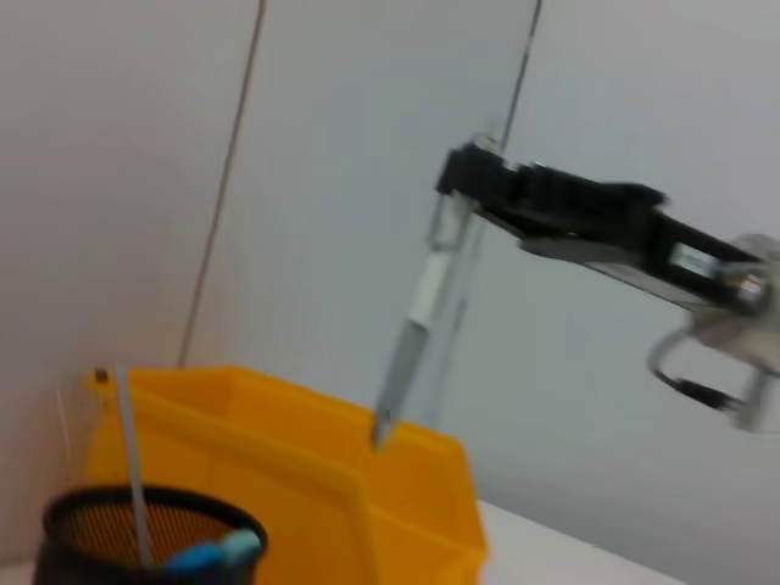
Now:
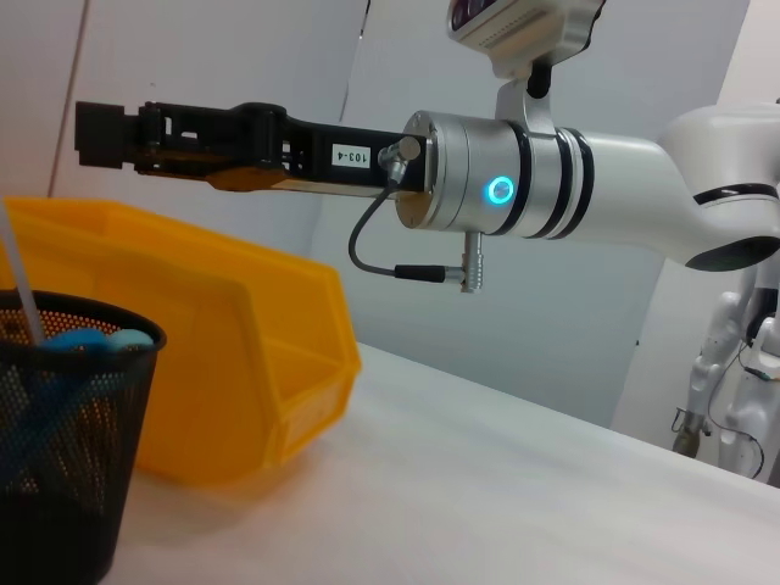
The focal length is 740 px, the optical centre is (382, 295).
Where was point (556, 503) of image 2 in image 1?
out of view
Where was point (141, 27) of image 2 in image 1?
[274, 201]
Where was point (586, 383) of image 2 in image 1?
[759, 560]
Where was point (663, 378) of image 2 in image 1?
out of view
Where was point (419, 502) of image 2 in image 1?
out of view
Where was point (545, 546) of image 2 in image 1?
out of view
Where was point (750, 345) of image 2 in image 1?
out of view
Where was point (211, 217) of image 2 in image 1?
[338, 373]
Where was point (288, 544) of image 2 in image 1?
out of view
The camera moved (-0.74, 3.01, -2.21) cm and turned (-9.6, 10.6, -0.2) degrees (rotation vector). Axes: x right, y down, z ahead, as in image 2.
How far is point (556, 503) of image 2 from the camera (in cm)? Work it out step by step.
Same point in image 1: out of view, so can't triangulate
Depth ≈ 52.1 cm
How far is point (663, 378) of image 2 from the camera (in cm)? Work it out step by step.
Same point in image 1: out of view, so can't triangulate
Depth ≈ 226.4 cm
